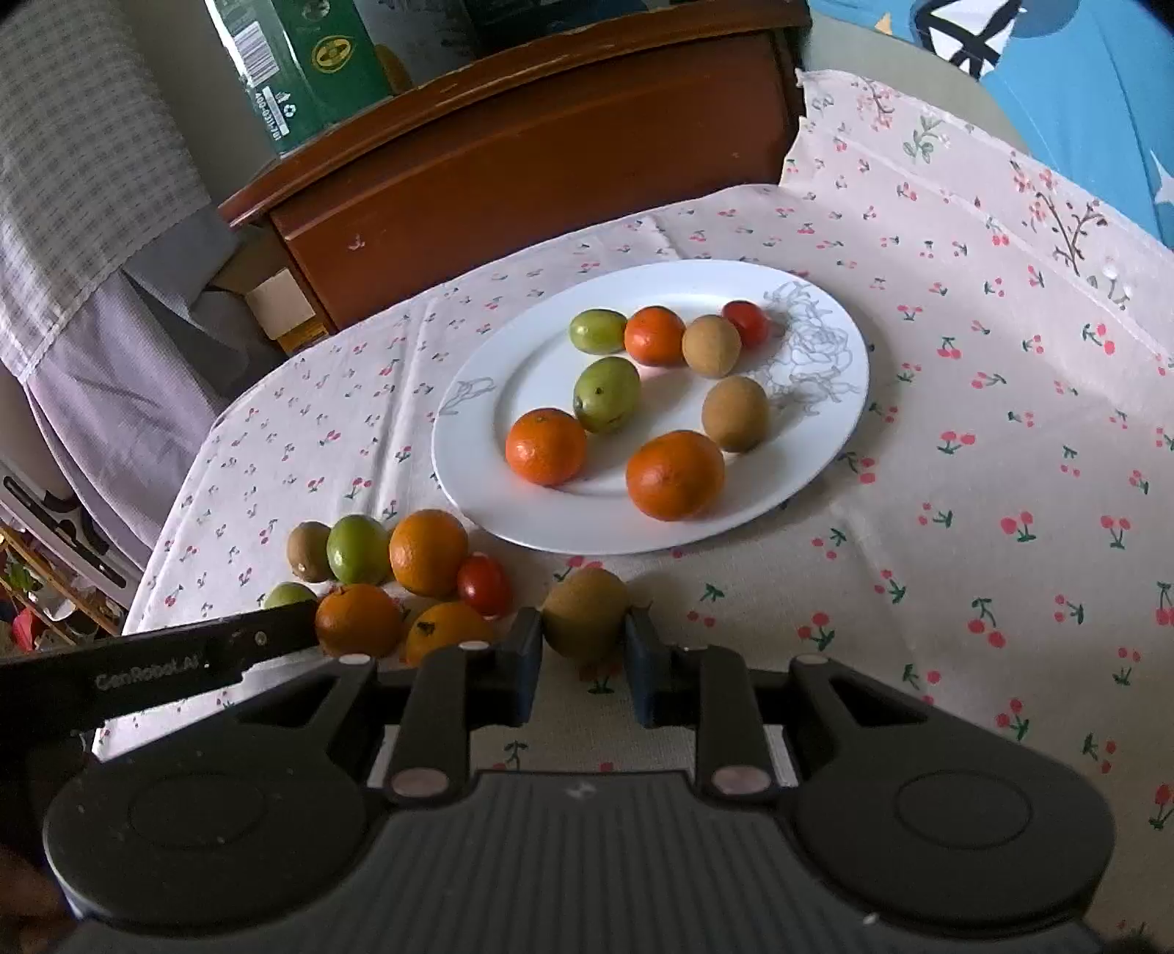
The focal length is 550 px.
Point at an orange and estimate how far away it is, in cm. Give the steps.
Position in the image: (679, 472)
Edge pixels: (631, 498), (720, 453)
Apparent size = sqrt((720 - 631)**2 + (498 - 453)**2) = 100 px
Actual size ~ 3.2 cm
Distance from the camera = focal length * actual size / apparent size = 550 * 3.2 / 100 = 17.6 cm
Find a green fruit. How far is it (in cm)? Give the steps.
Position in the image: (609, 385)
Edge pixels: (606, 357), (606, 432)
Apparent size = 432 - 357 = 75 px
Actual size ~ 3.2 cm
Distance from the camera = focal length * actual size / apparent size = 550 * 3.2 / 75 = 23.5 cm
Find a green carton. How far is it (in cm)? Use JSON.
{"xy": [307, 64], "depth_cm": 26.8}
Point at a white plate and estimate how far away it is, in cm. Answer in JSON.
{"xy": [813, 365], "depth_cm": 21.3}
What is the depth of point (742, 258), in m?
0.311
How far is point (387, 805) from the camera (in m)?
0.052
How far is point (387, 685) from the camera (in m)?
0.086
